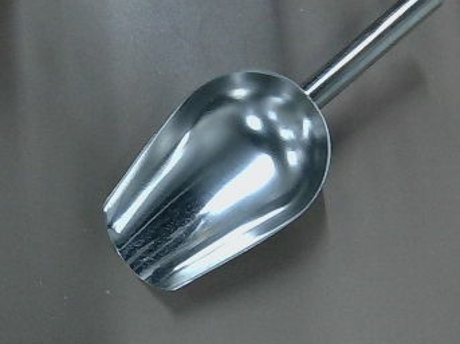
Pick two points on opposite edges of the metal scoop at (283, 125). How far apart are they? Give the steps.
Real span ≈ 7.9 cm
Edge pixels: (231, 74), (327, 169)
Span in the image = √((327 − 231)² + (169 − 74)²) = 135 px
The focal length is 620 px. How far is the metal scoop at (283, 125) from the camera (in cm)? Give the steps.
Depth = focal length × real span ÷ span in the image = 620 × 7.9 ÷ 135 = 36.3 cm
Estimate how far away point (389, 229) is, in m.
0.39
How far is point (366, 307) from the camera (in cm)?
38.4
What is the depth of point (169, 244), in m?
0.37
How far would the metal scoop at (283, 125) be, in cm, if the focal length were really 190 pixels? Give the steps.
Depth = focal length × real span ÷ span in the image = 190 × 7.9 ÷ 135 = 11.1 cm
